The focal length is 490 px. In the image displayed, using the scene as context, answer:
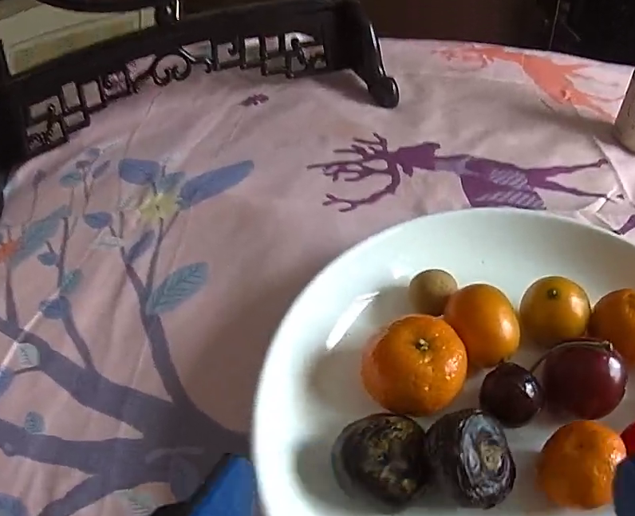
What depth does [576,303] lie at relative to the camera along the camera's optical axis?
208 millimetres

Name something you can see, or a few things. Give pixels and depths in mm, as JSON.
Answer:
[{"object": "plum", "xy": [585, 380], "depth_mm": 181}, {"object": "pink patterned cloth", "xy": [113, 262], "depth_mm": 304}]

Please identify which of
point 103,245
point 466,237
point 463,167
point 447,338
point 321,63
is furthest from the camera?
point 321,63

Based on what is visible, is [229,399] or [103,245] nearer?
[229,399]

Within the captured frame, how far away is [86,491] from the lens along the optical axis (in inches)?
7.66

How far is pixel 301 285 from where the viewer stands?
271 millimetres

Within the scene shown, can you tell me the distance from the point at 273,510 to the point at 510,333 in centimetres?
12.8

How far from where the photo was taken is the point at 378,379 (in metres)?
0.195

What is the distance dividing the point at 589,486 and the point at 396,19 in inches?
42.24

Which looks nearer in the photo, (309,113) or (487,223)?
(487,223)

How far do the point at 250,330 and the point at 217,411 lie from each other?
4.8 centimetres

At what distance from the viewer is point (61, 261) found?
0.312m

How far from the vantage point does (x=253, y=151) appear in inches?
14.99

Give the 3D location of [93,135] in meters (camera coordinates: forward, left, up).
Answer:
(0.427, 0.218, 0.119)

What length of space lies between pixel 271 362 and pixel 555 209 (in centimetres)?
23.0

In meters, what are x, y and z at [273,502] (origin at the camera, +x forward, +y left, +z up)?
(0.157, 0.019, -0.084)

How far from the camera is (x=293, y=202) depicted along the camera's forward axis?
0.324 metres

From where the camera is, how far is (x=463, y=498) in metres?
0.158
